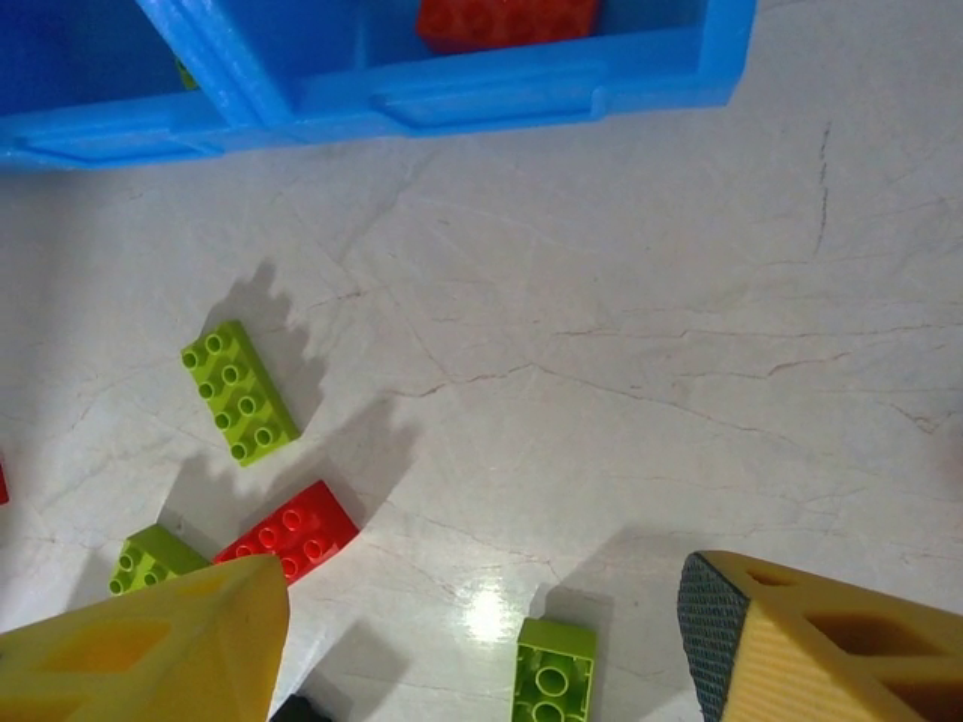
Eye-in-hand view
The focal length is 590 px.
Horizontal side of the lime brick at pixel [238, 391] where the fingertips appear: right
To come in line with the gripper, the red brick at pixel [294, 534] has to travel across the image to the right.
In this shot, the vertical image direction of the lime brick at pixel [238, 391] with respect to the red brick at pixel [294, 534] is up.
